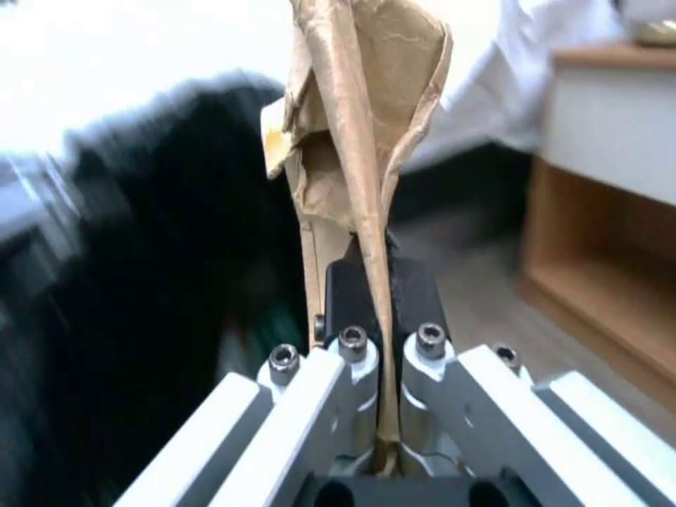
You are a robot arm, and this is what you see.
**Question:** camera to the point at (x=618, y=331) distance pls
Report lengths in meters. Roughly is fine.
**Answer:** 0.65

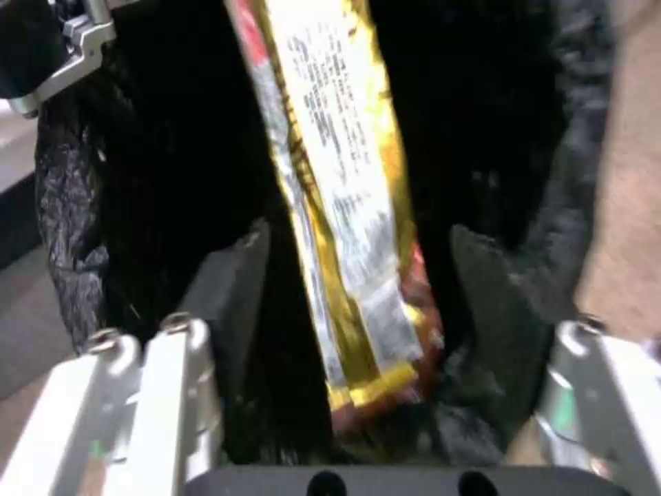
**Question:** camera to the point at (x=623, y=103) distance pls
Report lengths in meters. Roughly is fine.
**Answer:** 0.58

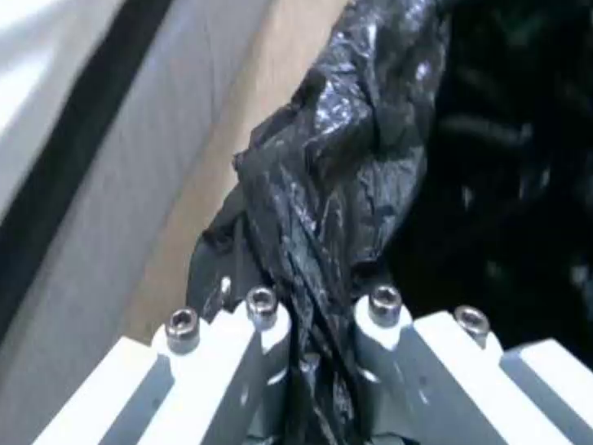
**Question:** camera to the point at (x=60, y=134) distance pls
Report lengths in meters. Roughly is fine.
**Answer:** 0.28

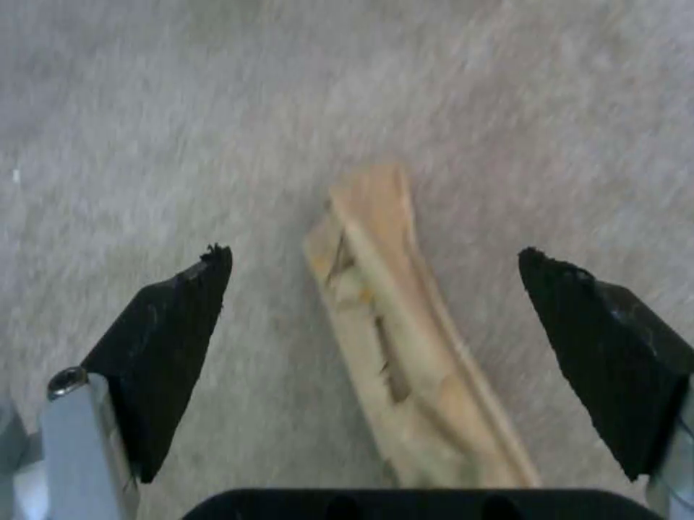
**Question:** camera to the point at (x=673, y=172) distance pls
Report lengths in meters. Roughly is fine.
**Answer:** 0.23

